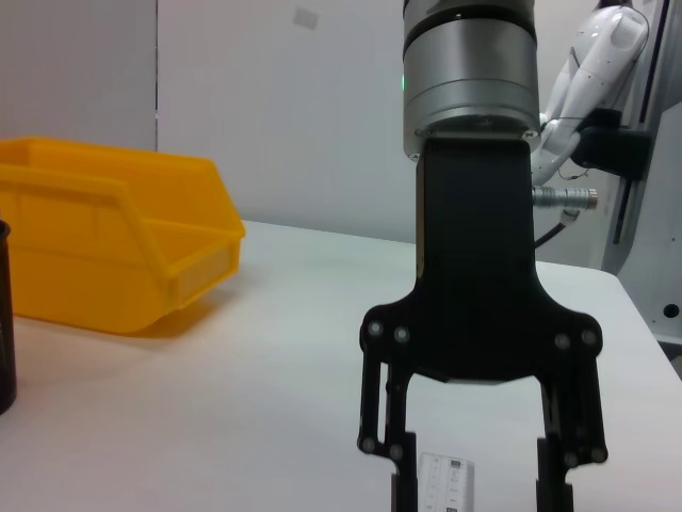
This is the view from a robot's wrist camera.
- Let me know the depth of point (82, 309).
- 488 mm
- What's the range from the camera to point (327, 142)?
- 851 mm
- Identify whichever of point (557, 161) and point (168, 149) lies farther from the camera.
- Point (557, 161)
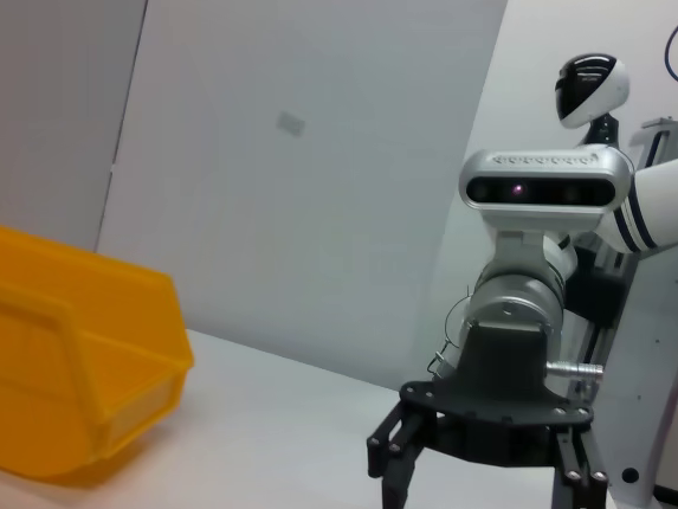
- Let me know the depth of point (40, 308).
- 420 mm
- What's the range from the camera to point (675, 89)?
- 2323 mm
- Identify whichever of point (404, 38) and point (433, 300) lies farther from the camera.
- Point (433, 300)
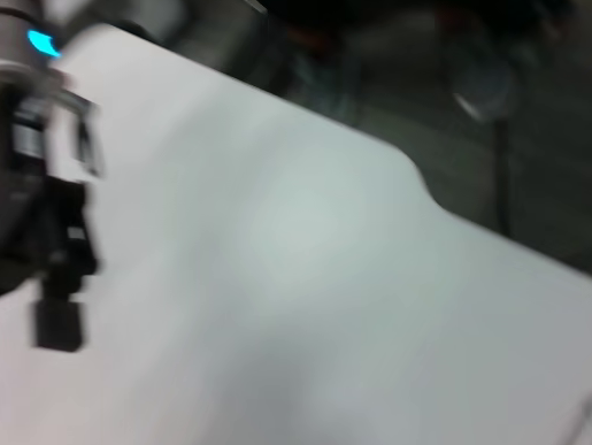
- Let me know the depth of point (241, 217).
- 443 mm
- What's the range from the camera to point (243, 416)?
- 364 mm
- Identify whichever of point (436, 403) and point (309, 323) lies farther from the camera.
- Point (309, 323)
